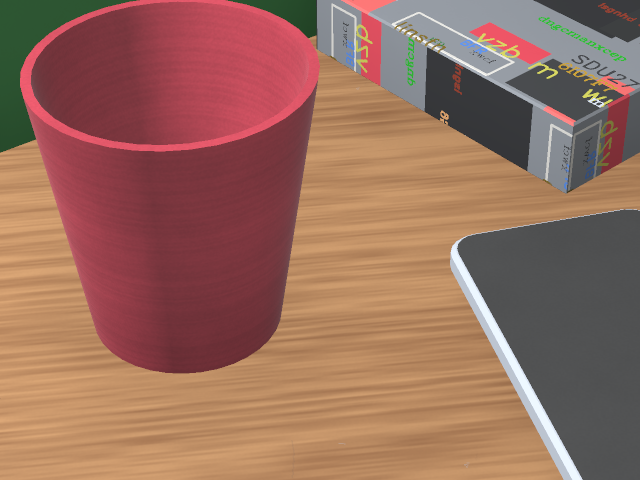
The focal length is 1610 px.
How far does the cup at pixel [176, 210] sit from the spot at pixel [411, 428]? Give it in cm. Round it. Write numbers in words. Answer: Nine centimetres
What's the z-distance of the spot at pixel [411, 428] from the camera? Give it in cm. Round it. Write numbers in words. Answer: Forty-six centimetres
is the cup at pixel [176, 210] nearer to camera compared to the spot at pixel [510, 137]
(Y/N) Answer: Y
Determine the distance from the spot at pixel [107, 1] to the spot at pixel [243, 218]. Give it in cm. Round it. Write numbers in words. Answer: Sixteen centimetres
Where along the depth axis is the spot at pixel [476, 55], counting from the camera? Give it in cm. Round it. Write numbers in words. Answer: Fifty-seven centimetres
